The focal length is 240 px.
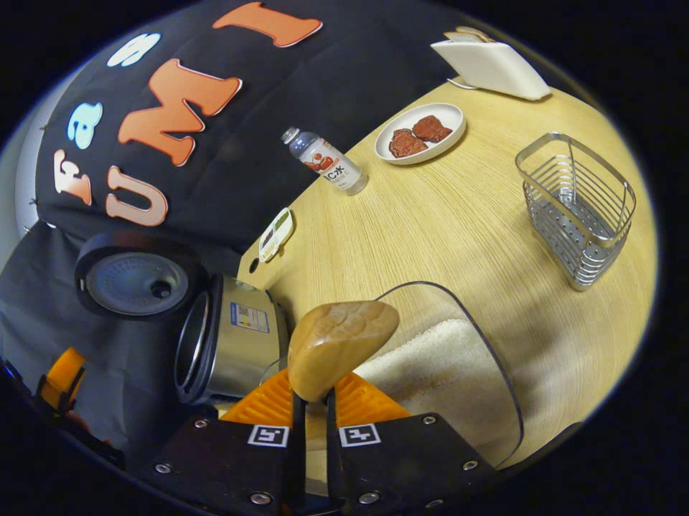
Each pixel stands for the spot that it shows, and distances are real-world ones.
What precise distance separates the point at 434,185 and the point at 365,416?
0.318m

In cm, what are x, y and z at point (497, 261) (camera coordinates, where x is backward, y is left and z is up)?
(-19.5, -15.5, -0.3)

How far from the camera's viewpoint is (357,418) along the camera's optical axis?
3.11 inches

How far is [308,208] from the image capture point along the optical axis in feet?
1.832

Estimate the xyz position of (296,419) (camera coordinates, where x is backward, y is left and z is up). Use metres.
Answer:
(-0.075, 0.018, -0.080)

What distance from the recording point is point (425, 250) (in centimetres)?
26.5

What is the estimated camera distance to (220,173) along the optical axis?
0.559m

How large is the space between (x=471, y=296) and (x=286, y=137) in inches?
14.67

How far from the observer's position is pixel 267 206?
0.699m

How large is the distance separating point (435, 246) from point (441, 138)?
0.688 feet

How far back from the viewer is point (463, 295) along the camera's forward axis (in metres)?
0.206

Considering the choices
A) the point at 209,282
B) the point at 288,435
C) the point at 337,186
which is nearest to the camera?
the point at 288,435

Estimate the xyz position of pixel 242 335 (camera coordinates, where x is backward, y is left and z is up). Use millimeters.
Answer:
(-250, 124, -110)

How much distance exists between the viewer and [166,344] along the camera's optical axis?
2.254 ft

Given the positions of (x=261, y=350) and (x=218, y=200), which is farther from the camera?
(x=218, y=200)

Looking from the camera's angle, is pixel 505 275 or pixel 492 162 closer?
pixel 505 275

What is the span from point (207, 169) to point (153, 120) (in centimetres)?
26.1

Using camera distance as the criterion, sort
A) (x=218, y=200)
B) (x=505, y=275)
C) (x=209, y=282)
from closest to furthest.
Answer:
(x=505, y=275)
(x=209, y=282)
(x=218, y=200)

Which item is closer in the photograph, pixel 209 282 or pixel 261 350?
pixel 261 350

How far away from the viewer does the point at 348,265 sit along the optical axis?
0.353m

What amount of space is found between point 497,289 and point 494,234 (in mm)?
67

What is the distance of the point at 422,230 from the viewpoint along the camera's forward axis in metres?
0.283

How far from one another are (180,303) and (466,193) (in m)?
0.494
